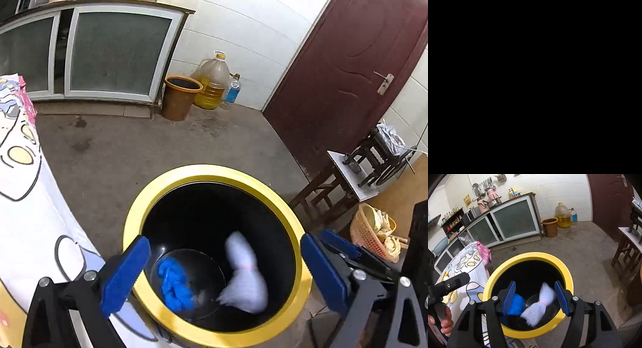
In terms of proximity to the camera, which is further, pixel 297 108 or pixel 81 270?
pixel 297 108

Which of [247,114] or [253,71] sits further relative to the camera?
[247,114]

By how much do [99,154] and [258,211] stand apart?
847 mm

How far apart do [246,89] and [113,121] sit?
1296mm

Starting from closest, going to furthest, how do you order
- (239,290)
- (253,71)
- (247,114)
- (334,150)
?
(239,290)
(334,150)
(253,71)
(247,114)

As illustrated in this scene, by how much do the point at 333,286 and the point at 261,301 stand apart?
8.09 inches

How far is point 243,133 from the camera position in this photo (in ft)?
4.842

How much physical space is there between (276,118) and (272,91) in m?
0.331

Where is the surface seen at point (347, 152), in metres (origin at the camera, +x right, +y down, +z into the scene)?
(0.915, -0.163, 1.063)

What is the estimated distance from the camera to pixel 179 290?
0.814ft

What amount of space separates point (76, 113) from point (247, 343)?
1.361m

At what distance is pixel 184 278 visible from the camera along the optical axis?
273mm

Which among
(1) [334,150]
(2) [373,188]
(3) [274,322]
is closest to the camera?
(3) [274,322]

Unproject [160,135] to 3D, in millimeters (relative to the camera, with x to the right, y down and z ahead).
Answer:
(-324, -232, 1090)

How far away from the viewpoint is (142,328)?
0.353 ft

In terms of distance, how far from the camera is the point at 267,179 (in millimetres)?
1183

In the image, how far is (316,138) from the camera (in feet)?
4.338

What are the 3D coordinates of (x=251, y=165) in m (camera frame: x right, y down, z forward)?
(0.250, -0.057, 1.226)

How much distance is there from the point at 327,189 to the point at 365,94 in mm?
738

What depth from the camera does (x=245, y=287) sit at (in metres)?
0.231

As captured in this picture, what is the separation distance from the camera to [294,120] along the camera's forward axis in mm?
1544

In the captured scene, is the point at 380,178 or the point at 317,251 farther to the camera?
the point at 380,178

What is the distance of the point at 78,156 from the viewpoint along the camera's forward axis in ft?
2.514
